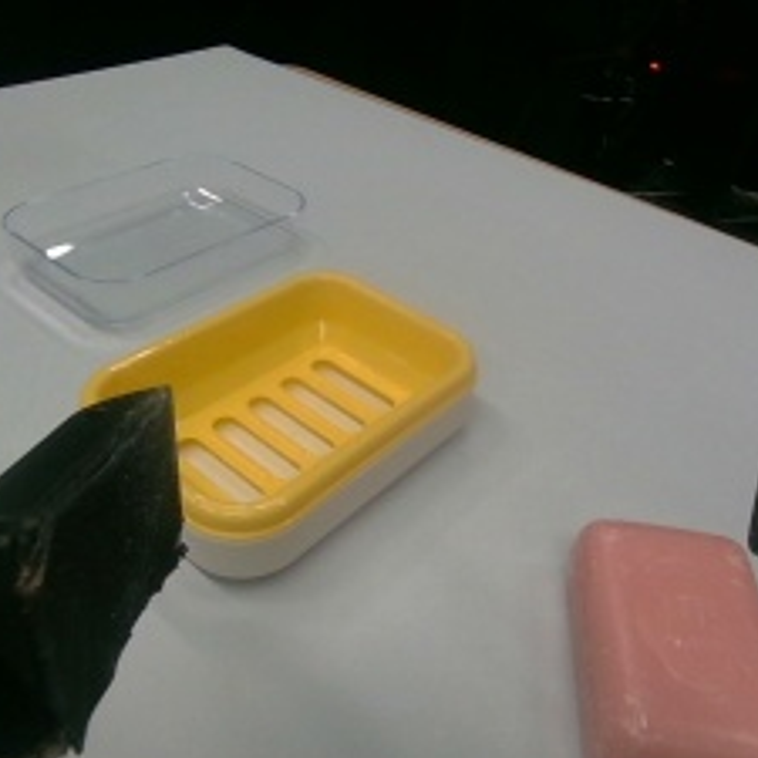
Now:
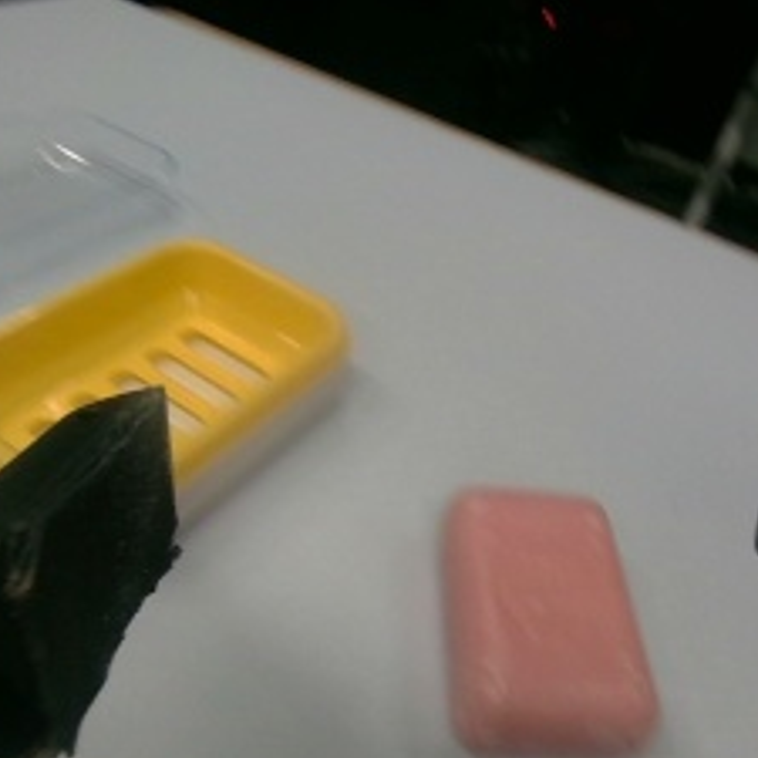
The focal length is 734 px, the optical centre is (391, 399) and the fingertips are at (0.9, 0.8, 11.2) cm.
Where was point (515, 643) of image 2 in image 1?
[654, 679]
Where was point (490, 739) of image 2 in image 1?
out of view
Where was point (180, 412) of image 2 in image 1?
[312, 437]
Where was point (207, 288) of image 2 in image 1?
[337, 318]
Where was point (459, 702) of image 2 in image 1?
[594, 737]
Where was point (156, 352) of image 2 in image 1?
[289, 379]
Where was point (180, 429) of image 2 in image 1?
[311, 452]
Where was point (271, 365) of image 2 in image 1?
[397, 393]
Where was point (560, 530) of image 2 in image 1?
[699, 567]
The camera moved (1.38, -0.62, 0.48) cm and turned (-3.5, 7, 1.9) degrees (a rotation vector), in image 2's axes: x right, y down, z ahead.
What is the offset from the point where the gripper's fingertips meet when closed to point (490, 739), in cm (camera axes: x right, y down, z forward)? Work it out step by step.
In image 1: out of view, so can't triangulate
Depth ≈ 18.9 cm
Right of the camera = (x - centre x) * depth / focal length = (490 - 391) * 18.9 / 734 = 2.5 cm
Down from the camera = (y - centre y) * depth / focal length = (739 - 399) * 18.9 / 734 = 8.8 cm
From the fingertips = (right, down, depth) - fingertips = (2.5, 8.8, 18.9) - (0.9, 0.8, 11.2) = (1.6, 8.0, 7.7) cm
Between the fingers? no
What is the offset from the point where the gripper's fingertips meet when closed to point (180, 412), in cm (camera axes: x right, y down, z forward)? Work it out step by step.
In image 1: (312, 437)
Lens distortion: small
Without the rotation = (312, 437) rotated by (3.5, -7, -1.9) degrees = (220, 397)
Shift in x = 220 - 180 = 40 px
Pixels from centre = 220 - 391 = -171 px
Depth = (focal length * move right - pixels from centre * move ahead) / shift = (734 * 1.38 - (-171) * 0.48) / 40 = (1012.92 - (-82.08)) / 40 = 1095 / 40 = 27.4 cm
Right of the camera = (x - centre x) * depth / focal length = (180 - 391) * 27.4 / 734 = -7.9 cm
Down from the camera = (y - centre y) * depth / focal length = (412 - 399) * 27.4 / 734 = 0.5 cm
From the fingertips = (right, down, depth) - fingertips = (-7.9, 0.5, 27.4) - (0.9, 0.8, 11.2) = (-8.8, -0.3, 16.2) cm
Between the fingers? no
